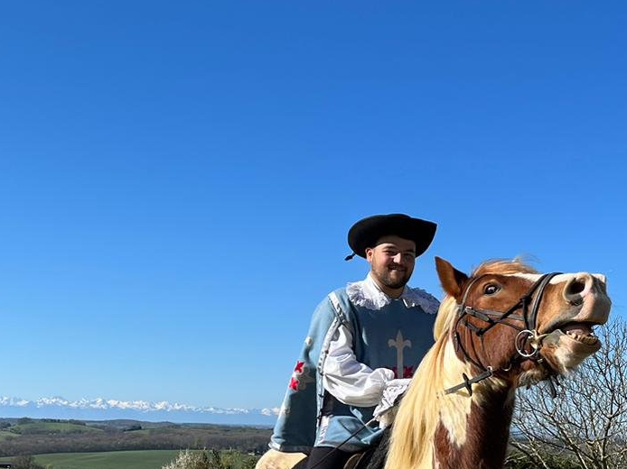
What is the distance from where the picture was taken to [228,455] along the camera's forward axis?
112ft

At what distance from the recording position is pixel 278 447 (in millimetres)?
5152

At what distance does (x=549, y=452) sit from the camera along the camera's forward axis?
29690 mm

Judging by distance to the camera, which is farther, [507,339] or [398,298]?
[398,298]

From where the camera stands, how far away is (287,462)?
5.08 meters

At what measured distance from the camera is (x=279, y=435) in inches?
202

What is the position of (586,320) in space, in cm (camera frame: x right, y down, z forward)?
(96, 33, 322)

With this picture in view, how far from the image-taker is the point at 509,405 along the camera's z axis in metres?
3.59

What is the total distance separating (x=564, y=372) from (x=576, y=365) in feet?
0.23

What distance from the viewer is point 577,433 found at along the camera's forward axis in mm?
28749

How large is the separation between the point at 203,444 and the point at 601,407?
18.2 metres

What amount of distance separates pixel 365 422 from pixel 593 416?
85.4 feet

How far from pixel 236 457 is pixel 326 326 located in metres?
30.6

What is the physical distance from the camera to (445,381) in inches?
147

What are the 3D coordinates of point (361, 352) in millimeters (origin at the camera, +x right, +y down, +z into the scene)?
(253, 646, 4609)

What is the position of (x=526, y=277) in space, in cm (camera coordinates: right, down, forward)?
(84, 19, 358)

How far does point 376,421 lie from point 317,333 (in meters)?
0.61

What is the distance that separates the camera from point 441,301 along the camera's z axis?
177 inches

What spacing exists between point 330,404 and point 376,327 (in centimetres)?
52
